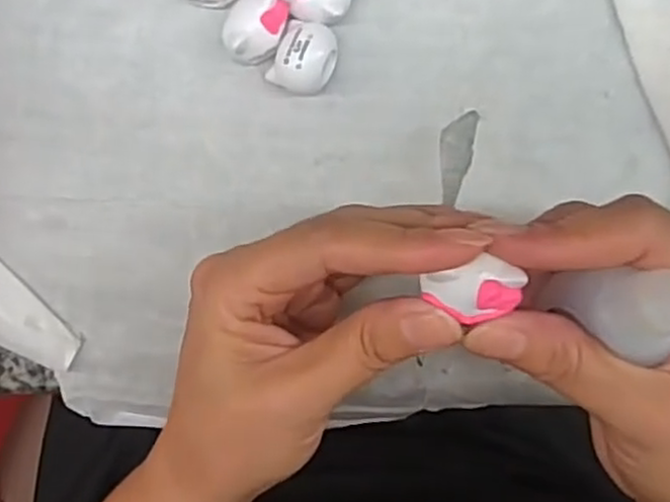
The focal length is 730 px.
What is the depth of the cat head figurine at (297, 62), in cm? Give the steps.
Edge pixels: (324, 25), (290, 94)
Real size ≈ 2.8 cm
Size in the image = √((324 - 290)² + (94 - 25)²) = 77 px
Distance from the camera = focal length · real size / size in the image = 730 · 2.8 / 77 = 26.5 cm
